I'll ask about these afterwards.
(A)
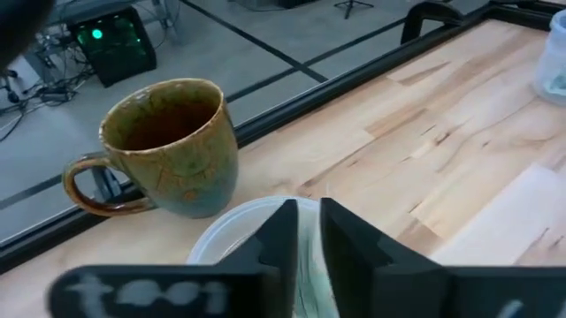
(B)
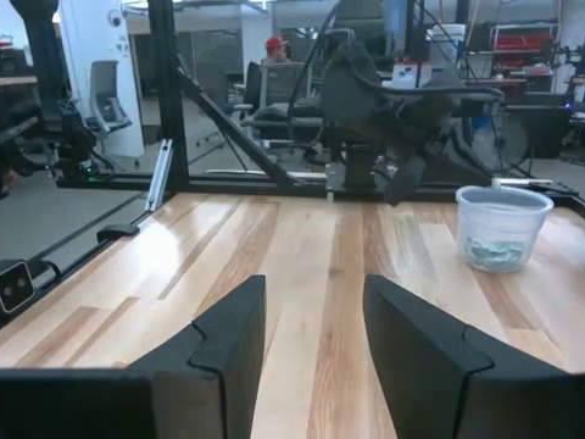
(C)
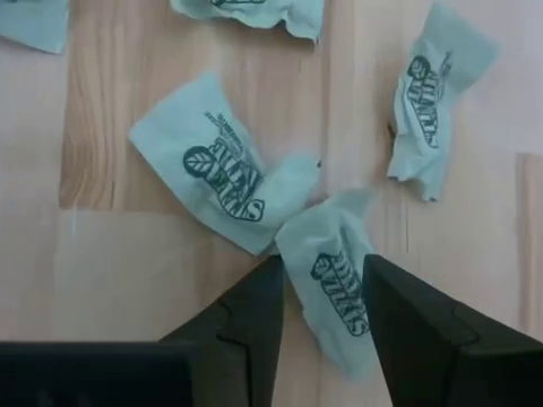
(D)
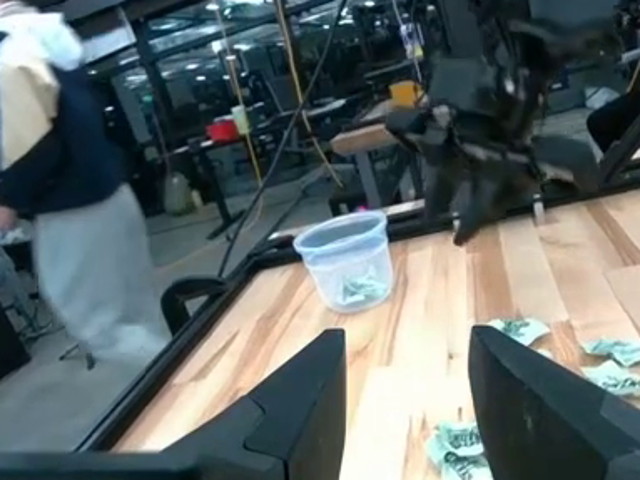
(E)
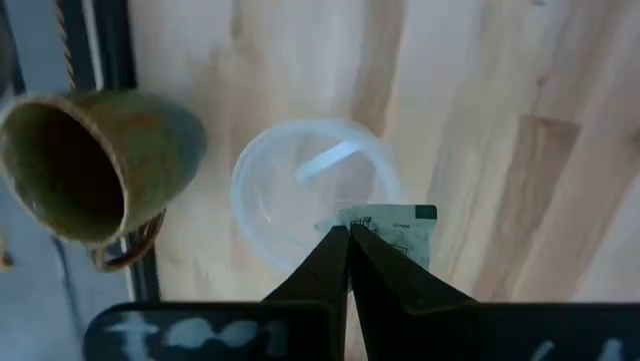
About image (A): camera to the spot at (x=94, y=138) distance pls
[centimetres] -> 194.5
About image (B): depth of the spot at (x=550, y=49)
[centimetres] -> 363.5
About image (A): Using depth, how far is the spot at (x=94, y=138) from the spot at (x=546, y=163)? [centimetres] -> 229.2
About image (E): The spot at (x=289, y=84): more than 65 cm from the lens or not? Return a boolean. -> false
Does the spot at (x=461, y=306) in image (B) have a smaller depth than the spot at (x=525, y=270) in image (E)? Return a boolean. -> false
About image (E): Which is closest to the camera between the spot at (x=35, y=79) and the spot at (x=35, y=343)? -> spot at (x=35, y=79)
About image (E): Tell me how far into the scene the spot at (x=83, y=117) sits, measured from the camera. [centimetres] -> 17.8
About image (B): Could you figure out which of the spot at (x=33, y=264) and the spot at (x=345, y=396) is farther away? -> spot at (x=33, y=264)
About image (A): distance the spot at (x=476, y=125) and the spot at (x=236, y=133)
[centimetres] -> 29.3
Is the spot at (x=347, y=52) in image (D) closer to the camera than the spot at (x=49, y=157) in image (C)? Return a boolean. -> false
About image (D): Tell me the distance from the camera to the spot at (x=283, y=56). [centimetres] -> 456.4
